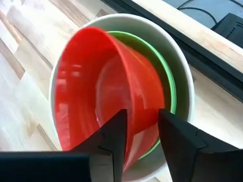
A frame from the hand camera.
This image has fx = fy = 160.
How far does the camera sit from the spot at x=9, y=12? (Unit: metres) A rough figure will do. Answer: 0.36
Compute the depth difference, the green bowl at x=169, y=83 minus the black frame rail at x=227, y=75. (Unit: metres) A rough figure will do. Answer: -0.03
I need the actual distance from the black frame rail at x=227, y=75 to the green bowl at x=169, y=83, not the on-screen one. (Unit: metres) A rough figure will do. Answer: 0.07
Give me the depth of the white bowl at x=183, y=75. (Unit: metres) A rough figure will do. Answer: 0.12
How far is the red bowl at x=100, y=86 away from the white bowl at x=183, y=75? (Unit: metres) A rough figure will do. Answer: 0.09
